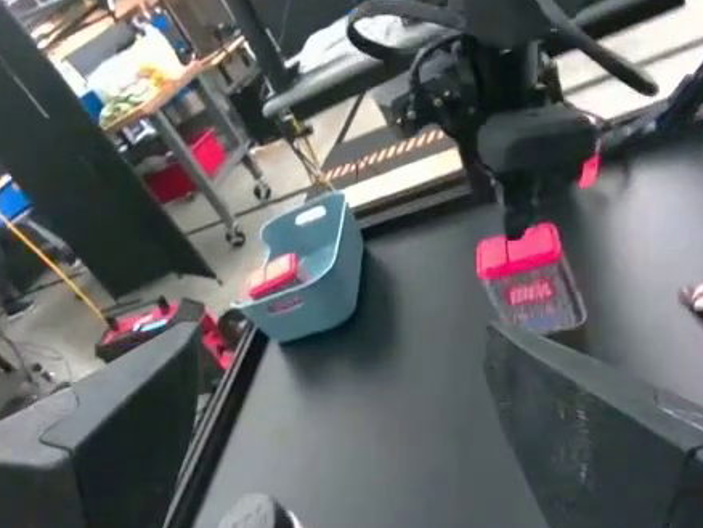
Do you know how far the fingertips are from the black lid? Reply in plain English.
The gap is 24.1 centimeters.
